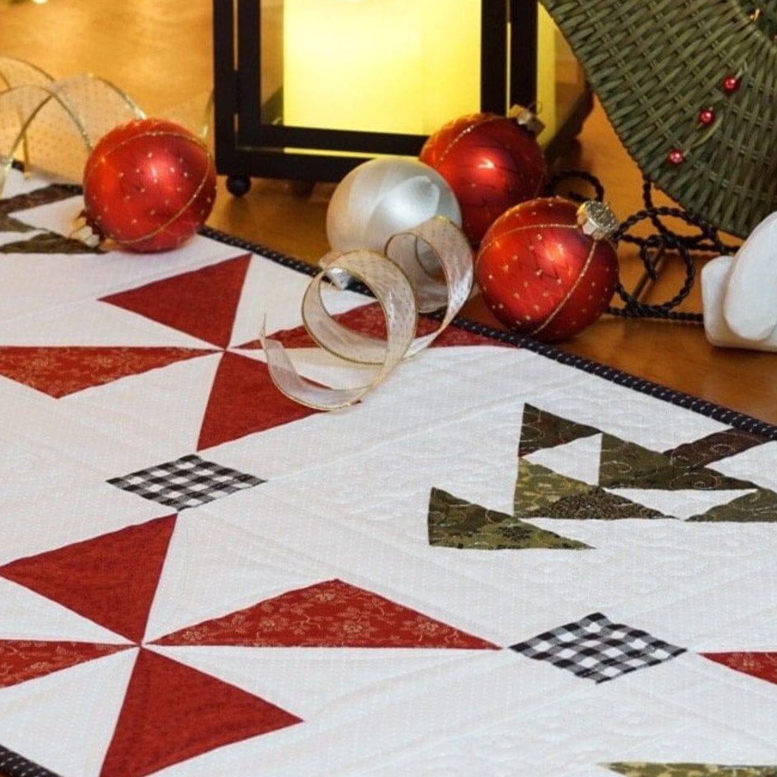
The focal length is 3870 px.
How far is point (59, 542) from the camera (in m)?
1.59
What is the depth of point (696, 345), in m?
1.82
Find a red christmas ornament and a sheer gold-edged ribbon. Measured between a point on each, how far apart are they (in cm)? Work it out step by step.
Red christmas ornament: pixel (549, 266), depth ≈ 179.2 cm
Sheer gold-edged ribbon: pixel (398, 310), depth ≈ 175.6 cm
Difference in the image plane ≈ 7.2 cm
Depth difference = 179.2 - 175.6 = 3.6 cm
Distance = √(difference in the image plane² + depth difference²) = √(7.2² + 3.6²) = 8.0 cm
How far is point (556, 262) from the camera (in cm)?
179.2
